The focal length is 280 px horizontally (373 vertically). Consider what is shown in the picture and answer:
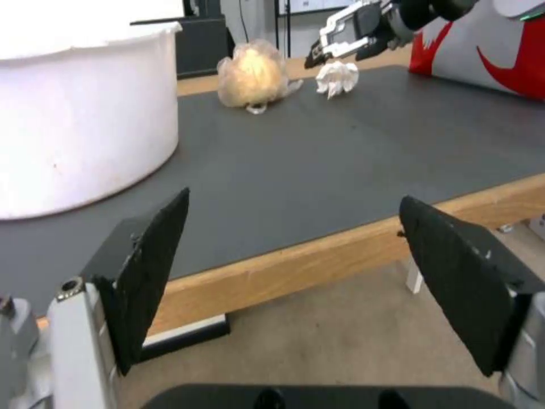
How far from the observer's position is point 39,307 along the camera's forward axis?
0.14 meters

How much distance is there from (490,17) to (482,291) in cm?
39.1

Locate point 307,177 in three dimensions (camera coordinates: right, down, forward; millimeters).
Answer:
(29, -17, 225)

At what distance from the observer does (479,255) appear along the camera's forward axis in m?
0.08

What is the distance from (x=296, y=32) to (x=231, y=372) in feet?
9.19

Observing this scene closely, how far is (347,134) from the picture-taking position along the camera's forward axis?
28.9 cm

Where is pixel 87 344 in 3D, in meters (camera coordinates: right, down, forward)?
(-0.042, 0.024, 0.062)

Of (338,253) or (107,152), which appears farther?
(107,152)

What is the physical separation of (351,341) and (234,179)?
2.917 feet

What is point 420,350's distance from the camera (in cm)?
92.1

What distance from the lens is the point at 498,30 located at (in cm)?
34.0

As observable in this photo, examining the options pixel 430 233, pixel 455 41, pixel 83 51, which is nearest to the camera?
pixel 430 233

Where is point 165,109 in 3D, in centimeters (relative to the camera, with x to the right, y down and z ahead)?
(-9.3, -6.3, 24.1)

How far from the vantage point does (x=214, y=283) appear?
152 millimetres

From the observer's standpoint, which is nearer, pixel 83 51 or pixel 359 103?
pixel 83 51

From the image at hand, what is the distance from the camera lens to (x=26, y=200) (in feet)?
0.62

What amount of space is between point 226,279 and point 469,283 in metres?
0.11

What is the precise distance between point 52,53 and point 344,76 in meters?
0.34

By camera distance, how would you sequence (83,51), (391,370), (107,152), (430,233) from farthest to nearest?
(391,370) > (107,152) > (83,51) > (430,233)

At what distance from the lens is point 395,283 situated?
1.17 meters

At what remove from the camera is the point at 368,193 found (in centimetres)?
20.1

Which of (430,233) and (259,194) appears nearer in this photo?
(430,233)

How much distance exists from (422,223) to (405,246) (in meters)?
0.08
